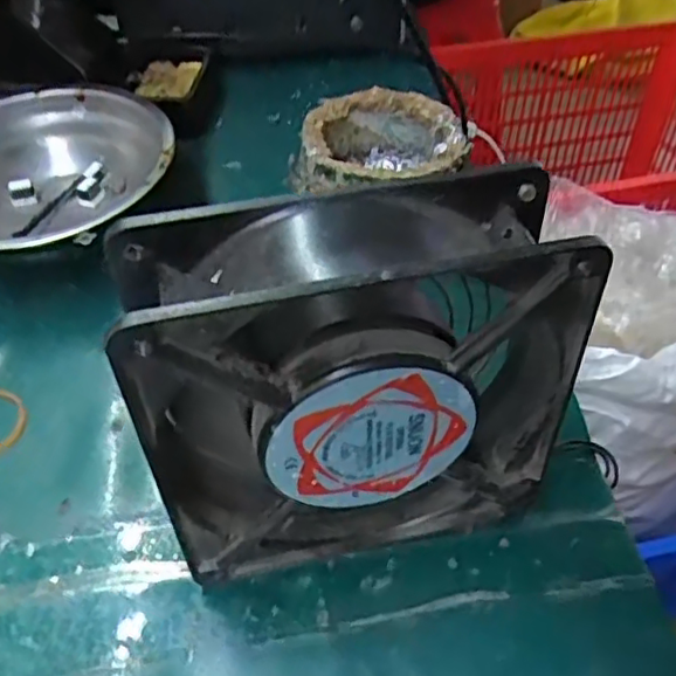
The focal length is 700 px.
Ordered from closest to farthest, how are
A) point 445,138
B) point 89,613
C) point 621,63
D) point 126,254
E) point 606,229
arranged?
point 126,254
point 89,613
point 445,138
point 606,229
point 621,63

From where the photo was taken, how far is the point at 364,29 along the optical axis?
1.509 feet

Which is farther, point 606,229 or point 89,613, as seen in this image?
point 606,229

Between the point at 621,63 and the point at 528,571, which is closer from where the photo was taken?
the point at 528,571

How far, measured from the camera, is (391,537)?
0.242 meters

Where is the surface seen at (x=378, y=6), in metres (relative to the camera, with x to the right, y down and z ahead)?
(0.025, -0.205, 0.436)

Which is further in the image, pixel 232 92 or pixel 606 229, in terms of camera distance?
pixel 606 229

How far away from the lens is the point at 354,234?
0.586 feet

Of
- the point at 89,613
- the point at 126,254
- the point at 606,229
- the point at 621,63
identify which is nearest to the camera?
the point at 126,254

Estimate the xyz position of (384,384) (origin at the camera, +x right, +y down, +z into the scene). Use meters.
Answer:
(0.012, 0.012, 0.181)

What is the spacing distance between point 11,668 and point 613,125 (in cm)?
160.9

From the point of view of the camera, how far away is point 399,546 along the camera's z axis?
0.240 metres

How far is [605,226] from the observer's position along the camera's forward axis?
0.804 meters

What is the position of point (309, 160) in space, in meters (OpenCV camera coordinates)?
(-0.014, -0.086, 0.343)

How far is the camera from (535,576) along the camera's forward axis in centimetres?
23.2

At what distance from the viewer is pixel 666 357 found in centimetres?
66.9

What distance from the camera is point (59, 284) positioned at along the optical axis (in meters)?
0.340

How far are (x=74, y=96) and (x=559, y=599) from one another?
1.102 feet

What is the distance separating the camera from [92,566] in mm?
239

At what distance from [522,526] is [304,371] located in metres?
0.113

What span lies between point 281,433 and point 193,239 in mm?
55

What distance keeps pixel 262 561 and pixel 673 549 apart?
67.7cm

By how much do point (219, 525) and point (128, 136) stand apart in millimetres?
236
